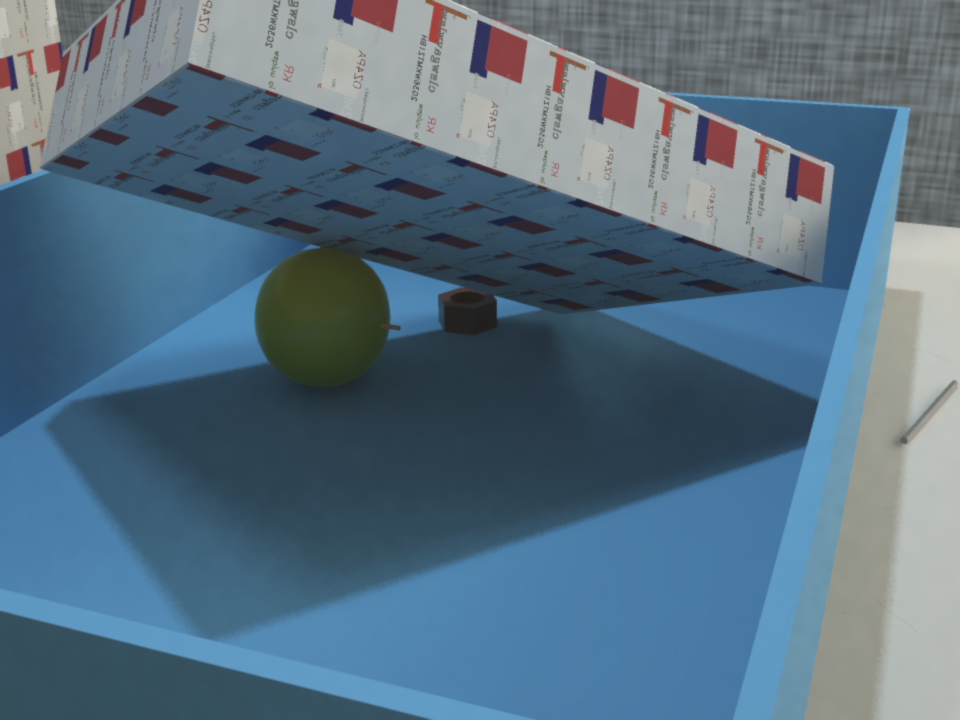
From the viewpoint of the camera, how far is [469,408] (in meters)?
0.61

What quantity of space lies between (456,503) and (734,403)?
0.17 meters

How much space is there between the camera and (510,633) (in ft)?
1.44

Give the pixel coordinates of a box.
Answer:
(435, 150)

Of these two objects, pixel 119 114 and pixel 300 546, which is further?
pixel 300 546

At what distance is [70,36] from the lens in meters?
1.23

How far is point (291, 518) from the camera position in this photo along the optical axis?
1.686 ft

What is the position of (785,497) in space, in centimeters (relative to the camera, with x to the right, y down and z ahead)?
(13.5, 6.1, 52.7)

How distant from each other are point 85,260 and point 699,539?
350mm

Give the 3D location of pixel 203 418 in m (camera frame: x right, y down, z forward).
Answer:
(-0.140, 0.030, 0.604)

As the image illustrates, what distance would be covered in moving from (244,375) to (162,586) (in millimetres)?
200

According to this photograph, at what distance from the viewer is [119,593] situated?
464mm

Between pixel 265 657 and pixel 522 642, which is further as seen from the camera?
pixel 522 642

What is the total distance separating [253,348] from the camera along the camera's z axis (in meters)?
0.69

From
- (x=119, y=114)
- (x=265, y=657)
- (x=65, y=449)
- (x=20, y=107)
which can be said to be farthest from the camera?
(x=20, y=107)

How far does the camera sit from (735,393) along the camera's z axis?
2.052 ft

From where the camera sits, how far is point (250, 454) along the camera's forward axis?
568mm

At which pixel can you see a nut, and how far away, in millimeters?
(467,311), 696 millimeters

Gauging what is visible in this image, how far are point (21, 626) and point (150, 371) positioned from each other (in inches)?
16.30
